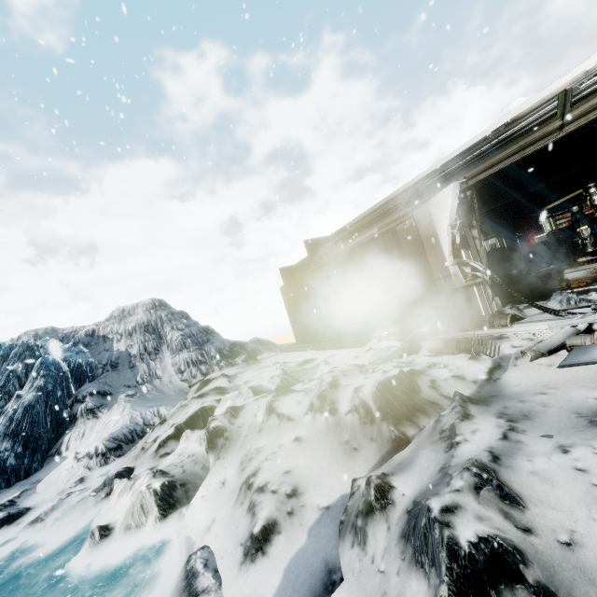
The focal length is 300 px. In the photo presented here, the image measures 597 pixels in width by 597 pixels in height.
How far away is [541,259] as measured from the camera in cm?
1273

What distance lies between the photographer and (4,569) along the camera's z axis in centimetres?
505

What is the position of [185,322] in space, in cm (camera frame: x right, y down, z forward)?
(-609, 128, 1605)

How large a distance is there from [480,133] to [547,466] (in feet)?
29.4

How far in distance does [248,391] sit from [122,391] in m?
8.24

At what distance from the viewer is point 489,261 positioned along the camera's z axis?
1386cm

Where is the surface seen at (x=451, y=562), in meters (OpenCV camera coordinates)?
(0.92, 1.59, 1.80)

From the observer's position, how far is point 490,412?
312 cm

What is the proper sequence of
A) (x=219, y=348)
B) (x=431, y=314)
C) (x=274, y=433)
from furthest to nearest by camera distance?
(x=219, y=348), (x=431, y=314), (x=274, y=433)

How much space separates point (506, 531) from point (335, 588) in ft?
5.08

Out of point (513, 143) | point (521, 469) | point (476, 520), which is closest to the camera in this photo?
point (476, 520)

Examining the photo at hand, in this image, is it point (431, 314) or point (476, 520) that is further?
point (431, 314)

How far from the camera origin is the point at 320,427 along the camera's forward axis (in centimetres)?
436

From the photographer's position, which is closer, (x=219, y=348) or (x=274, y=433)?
(x=274, y=433)

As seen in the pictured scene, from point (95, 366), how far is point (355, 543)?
1456 cm

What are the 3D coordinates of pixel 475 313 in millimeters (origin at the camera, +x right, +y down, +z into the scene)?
(3824, 333, 6457)

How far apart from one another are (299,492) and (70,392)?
12.4m

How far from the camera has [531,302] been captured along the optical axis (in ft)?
16.5

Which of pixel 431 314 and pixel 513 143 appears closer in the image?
pixel 513 143

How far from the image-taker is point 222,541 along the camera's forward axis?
3.55m

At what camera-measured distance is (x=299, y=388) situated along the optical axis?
6.82 metres

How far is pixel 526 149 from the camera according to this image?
521cm

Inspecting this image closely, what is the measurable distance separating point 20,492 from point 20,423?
326 centimetres
